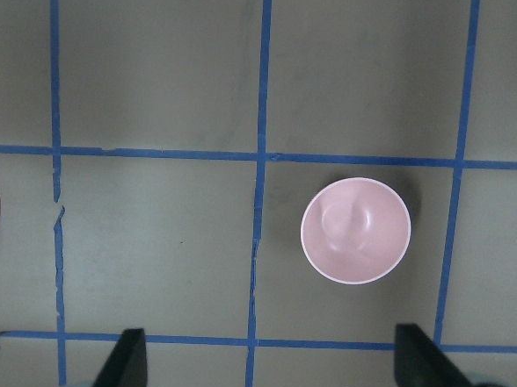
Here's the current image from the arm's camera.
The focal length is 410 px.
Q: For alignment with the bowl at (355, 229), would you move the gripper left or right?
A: right
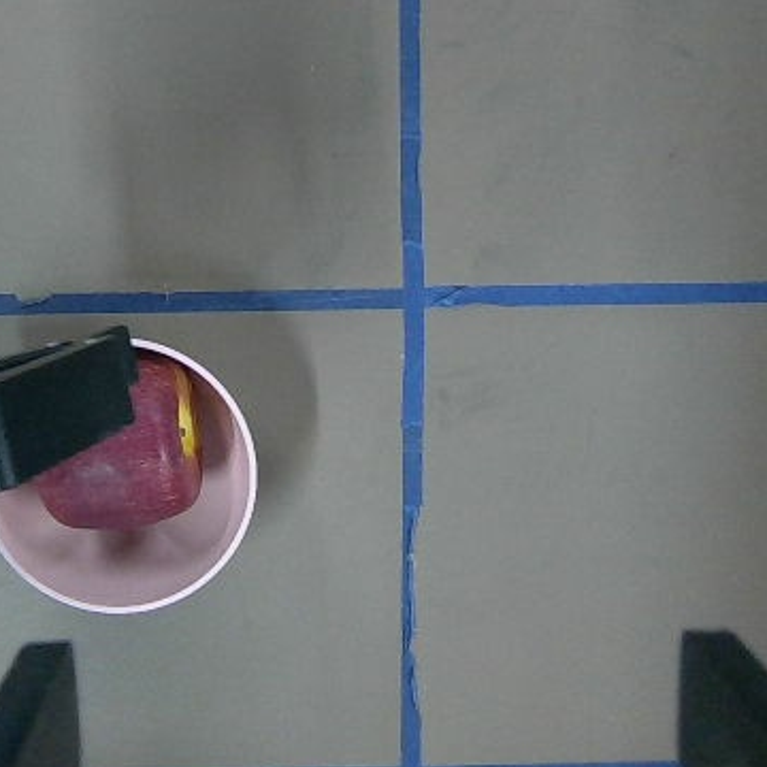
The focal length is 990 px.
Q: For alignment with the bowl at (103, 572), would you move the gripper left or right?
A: left
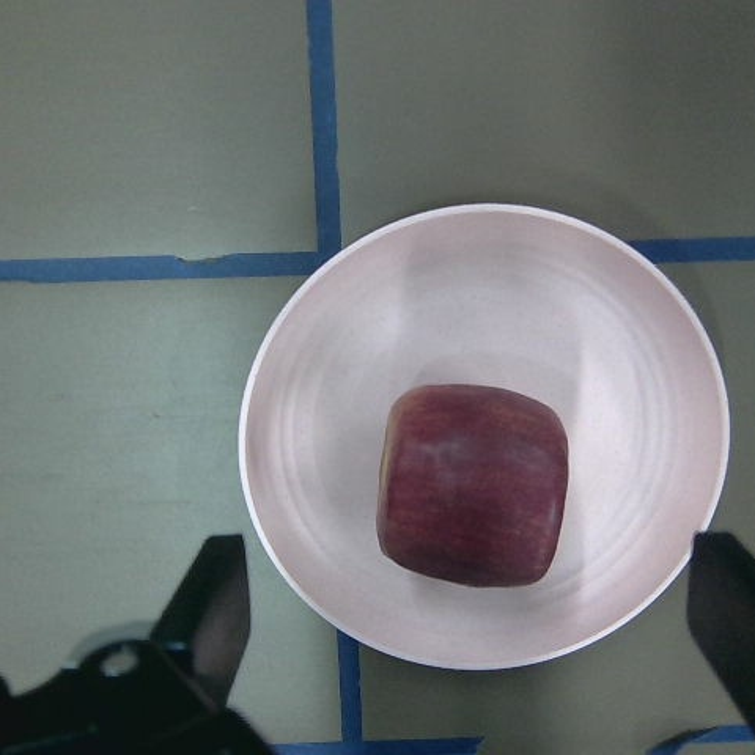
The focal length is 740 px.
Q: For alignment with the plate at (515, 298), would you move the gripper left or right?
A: right
